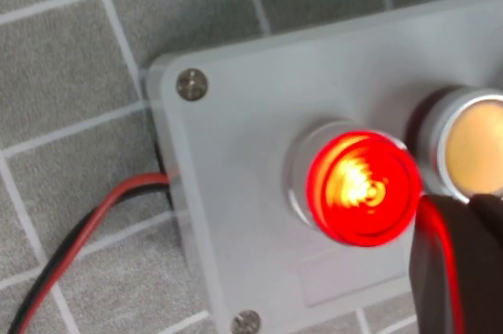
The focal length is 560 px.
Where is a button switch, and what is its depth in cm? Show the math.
Pixel: (363, 187)
Edges: (339, 240), (370, 131)
Size in the image = √((370 − 339)² + (240 − 131)²) = 113 px
Actual size ≈ 2.3 cm
Distance from the camera = focal length × actual size / size in the image = 560 × 2.3 / 113 = 11.4 cm
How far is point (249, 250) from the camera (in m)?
0.127
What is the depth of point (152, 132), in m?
0.185
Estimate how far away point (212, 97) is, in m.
0.122
